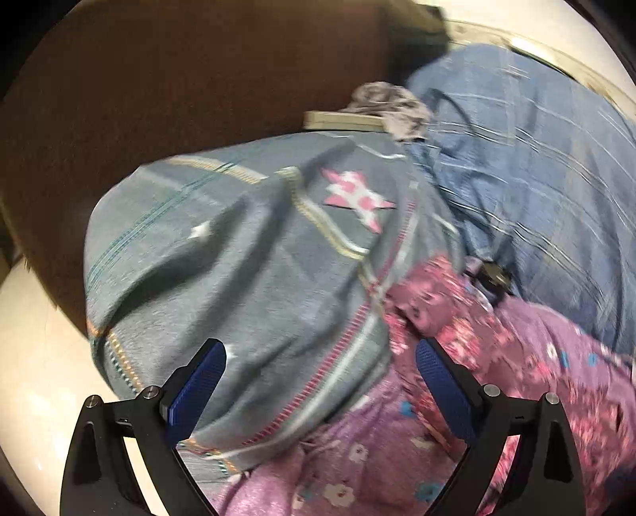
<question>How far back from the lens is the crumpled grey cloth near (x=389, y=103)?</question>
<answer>0.274 m.</answer>
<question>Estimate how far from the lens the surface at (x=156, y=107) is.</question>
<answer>0.183 m.</answer>
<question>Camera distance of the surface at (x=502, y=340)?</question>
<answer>0.142 m.</answer>
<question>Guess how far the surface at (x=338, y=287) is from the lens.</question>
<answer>0.123 m.</answer>
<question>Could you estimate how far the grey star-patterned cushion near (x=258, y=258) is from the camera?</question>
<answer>0.106 m.</answer>
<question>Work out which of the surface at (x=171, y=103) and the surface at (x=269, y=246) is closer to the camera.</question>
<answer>The surface at (x=269, y=246).</answer>
